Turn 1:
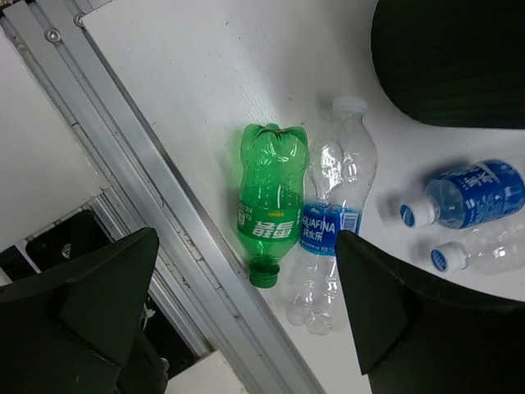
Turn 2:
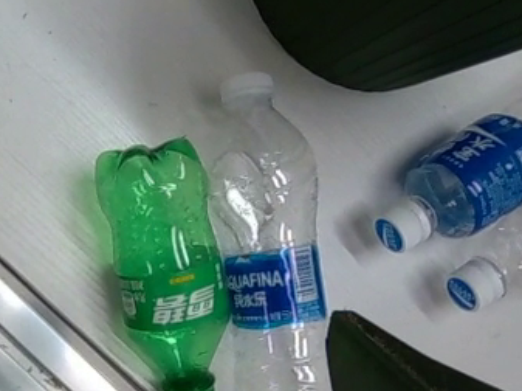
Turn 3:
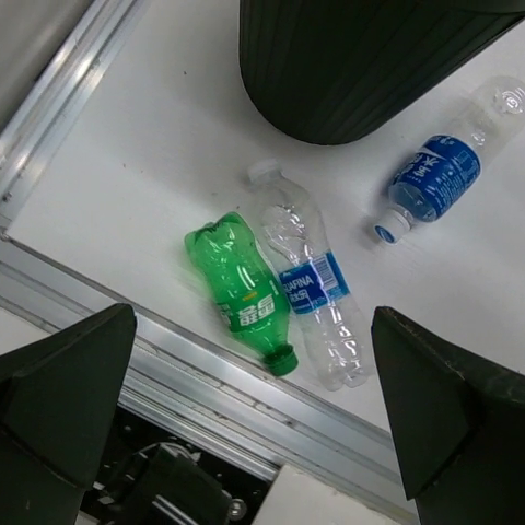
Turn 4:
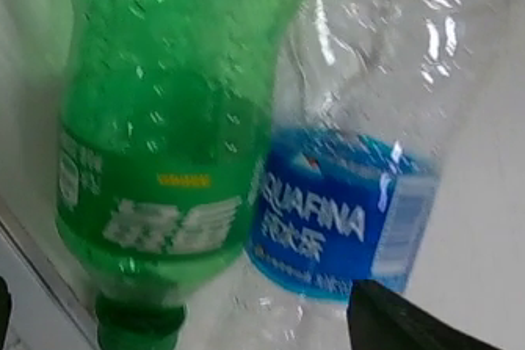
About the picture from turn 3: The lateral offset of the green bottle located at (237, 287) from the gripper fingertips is 0.9 inches to the left.
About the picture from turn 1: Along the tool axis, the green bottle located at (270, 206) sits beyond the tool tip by 3.6 inches.
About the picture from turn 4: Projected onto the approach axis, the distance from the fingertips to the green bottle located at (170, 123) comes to 1.3 inches.
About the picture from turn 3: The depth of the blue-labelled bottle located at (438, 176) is 16.3 inches.
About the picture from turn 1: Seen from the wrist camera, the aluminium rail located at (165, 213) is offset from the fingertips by 3.5 inches to the left.
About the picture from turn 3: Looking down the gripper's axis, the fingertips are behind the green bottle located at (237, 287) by 5.7 inches.
